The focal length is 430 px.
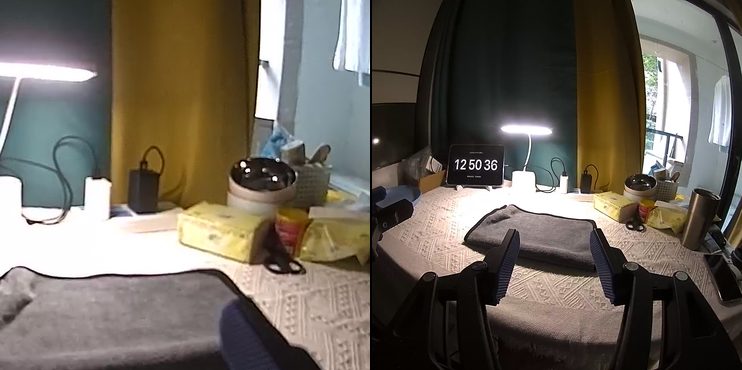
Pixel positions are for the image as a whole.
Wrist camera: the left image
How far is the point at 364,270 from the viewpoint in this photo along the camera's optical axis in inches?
24.72

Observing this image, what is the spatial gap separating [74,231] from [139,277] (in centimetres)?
18.9

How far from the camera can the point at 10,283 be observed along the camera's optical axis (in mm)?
416

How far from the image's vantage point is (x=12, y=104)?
1.873 feet

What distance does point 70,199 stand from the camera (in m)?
0.704

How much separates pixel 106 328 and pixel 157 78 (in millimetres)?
449

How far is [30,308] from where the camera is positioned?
40.5 centimetres

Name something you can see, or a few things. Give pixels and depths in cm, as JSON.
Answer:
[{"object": "folded grey towel", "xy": [101, 328], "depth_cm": 39.5}, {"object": "desk lamp", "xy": [31, 70], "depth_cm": 48.3}]

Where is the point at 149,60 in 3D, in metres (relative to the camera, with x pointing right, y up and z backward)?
(-0.054, 0.207, -0.701)

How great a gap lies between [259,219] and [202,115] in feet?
0.667

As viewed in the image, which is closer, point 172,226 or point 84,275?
point 84,275

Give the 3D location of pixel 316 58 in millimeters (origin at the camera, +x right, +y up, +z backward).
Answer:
(858, 762, -2522)

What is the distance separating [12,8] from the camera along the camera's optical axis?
22.48 inches

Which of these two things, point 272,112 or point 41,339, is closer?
point 41,339

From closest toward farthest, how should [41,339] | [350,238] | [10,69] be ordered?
[41,339] < [10,69] < [350,238]

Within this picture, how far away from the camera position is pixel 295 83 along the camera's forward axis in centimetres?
254.4

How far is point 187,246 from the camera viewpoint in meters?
0.658

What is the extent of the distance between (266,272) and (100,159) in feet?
1.090
